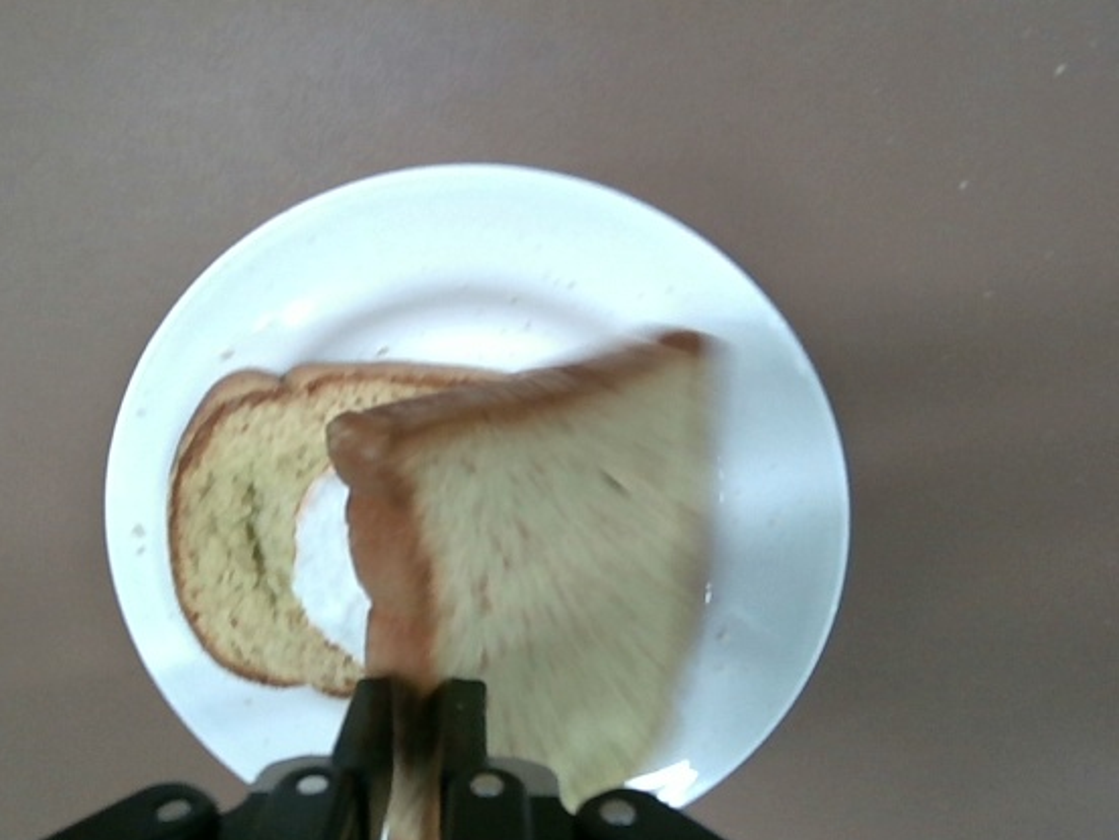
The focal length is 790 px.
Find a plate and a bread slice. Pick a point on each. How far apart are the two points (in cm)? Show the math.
Plate: pixel (481, 266), depth ~ 22.5 cm
Bread slice: pixel (252, 449), depth ~ 22.7 cm
Gap across the image ~ 8.4 cm
Depth gap = 22.7 - 22.5 = 0.2 cm
Distance = sqrt(gap across the image**2 + depth gap**2) = sqrt(8.4**2 + 0.2**2) = 8.4 cm
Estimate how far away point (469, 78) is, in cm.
23.4
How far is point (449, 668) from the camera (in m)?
0.15
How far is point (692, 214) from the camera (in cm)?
24.1
